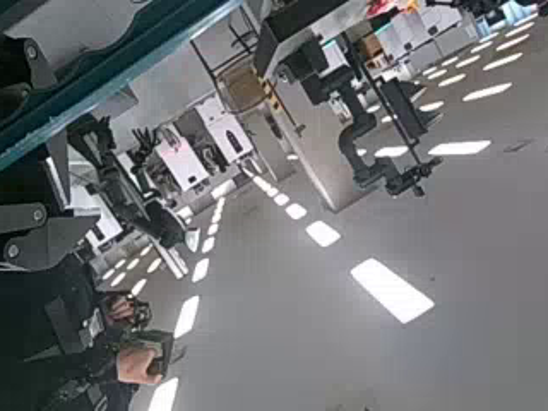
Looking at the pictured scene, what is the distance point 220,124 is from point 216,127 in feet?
0.25

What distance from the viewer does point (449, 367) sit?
2.26 metres

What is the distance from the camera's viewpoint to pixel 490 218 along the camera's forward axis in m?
3.38

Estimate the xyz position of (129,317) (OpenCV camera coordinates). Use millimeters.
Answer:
(-444, 344, 1105)

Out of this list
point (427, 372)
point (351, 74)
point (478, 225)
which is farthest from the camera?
point (478, 225)

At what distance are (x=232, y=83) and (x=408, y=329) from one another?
230.3cm

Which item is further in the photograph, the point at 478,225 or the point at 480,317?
the point at 478,225

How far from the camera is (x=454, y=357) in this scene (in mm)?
2311

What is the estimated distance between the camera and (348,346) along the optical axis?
2.93 metres

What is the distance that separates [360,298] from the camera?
3.42 meters

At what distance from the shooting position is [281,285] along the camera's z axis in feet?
15.00

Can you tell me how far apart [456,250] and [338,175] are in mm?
2613

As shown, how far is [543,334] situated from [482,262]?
86.4 cm

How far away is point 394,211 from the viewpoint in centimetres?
459.7

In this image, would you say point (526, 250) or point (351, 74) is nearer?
point (351, 74)

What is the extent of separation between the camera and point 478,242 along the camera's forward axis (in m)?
3.17

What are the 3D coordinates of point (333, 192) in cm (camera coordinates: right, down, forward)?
(88.0, -19.6, 569.6)

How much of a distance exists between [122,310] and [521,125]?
5143 millimetres

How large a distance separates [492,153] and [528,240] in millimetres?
1955

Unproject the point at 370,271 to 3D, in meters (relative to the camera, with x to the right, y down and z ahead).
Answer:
(0.943, 0.651, 3.712)

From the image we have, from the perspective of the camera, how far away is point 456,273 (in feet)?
9.82

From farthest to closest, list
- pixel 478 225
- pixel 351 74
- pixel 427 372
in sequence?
1. pixel 478 225
2. pixel 427 372
3. pixel 351 74

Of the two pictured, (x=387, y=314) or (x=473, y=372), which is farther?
(x=387, y=314)
